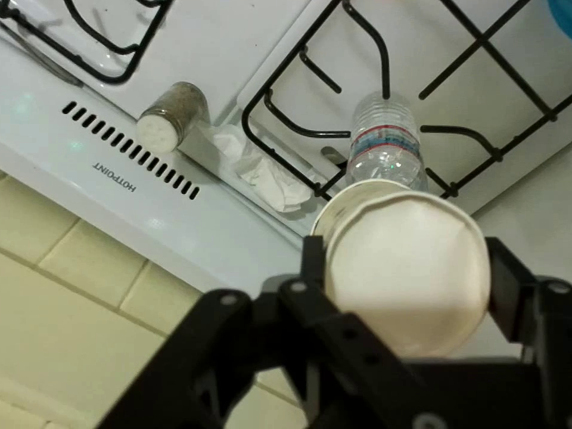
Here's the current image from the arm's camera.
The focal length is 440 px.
Input: Next: point column 232, row 318 or point column 11, row 218, which is closer to the camera?
Output: point column 232, row 318
Input: Give the depth of point column 264, row 99 relative to the camera.
Output: 0.460 m
Input: Find the real distance, not the image one, between point column 148, row 384 and point column 485, row 192.
Output: 0.475 m
Input: I want the one farther from the camera, point column 148, row 384 or point column 257, row 221.
Output: point column 257, row 221
Input: Depth reading at point column 485, row 192?
Output: 0.485 m
Input: Give the 3D distance separating point column 264, row 99 and point column 257, row 221.
Output: 0.158 m
